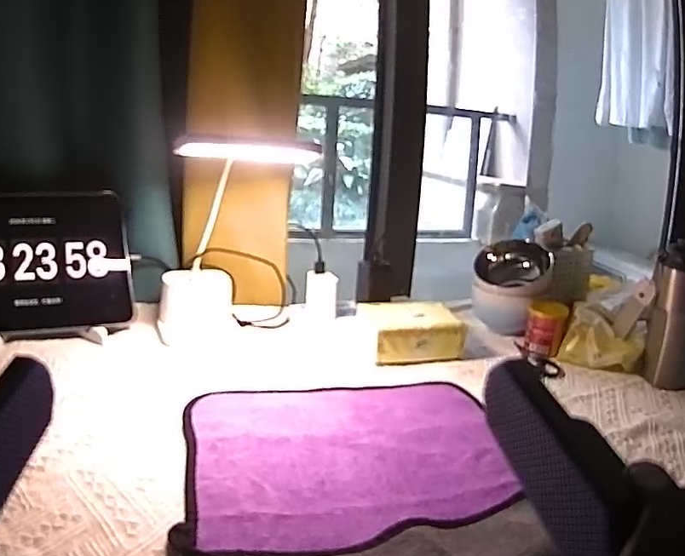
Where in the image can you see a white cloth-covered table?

<98, 518>

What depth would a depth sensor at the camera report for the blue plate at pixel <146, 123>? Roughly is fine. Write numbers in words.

not in the image

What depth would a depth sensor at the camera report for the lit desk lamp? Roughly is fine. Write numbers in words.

twenty-five inches

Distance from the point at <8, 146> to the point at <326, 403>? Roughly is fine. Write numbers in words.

twenty inches

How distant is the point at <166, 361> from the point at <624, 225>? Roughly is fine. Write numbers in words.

one hundred three inches

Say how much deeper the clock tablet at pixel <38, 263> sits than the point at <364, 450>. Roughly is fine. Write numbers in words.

five inches

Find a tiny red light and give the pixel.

not visible

